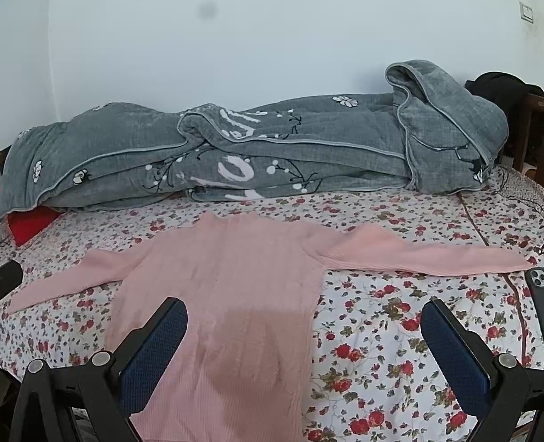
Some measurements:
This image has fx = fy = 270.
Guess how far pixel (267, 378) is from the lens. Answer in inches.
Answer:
11.5
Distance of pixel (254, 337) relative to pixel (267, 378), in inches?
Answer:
2.4
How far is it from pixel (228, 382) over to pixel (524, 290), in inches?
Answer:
18.2
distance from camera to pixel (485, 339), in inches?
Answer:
10.0
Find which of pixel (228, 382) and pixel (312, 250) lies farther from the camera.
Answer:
pixel (312, 250)
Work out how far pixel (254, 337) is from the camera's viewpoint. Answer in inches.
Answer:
13.3
